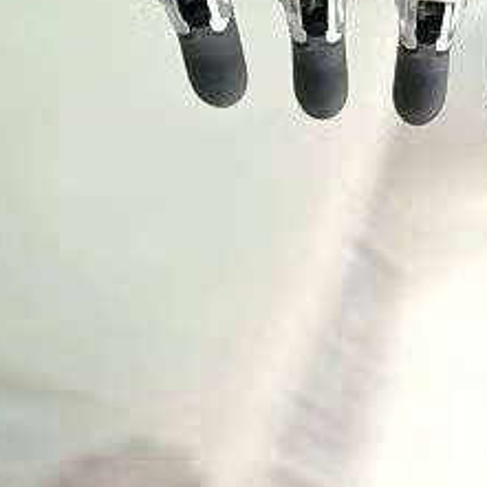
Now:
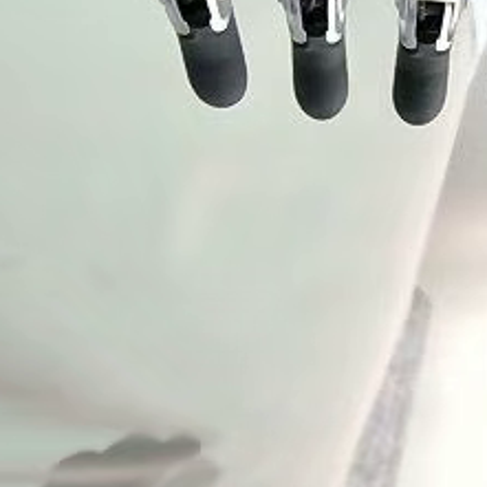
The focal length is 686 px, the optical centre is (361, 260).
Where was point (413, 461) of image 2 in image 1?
[376, 430]
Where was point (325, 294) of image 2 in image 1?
[221, 253]
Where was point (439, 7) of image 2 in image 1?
on the gripper
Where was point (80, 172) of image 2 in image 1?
out of view
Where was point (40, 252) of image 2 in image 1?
out of view
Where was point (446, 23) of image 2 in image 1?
on the gripper
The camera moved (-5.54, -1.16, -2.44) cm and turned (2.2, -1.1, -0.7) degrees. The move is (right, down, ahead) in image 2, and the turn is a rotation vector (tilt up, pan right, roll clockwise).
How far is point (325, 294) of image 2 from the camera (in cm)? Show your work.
Match in image 1: (221, 253)
Lens distortion: small
With the camera's turn undone = (221, 253) rotated by (-2.2, 1.1, 0.7) degrees = (235, 278)
Shift in x = 235 − 325 = -90 px
Pixels from centre = 235 − 361 = -126 px
Depth = (focal length × move right − pixels from centre × move ahead) / shift = (686 × (-5.54) − (-126) × (-2.44)) / (-90) = (-3800.44 − 307.44) / (-90) = -4107.88 / (-90) = 45.6 cm
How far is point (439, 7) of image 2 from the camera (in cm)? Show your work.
Match in image 1: it moves with the camera, so can't triangulate
Depth ≈ 15.4 cm
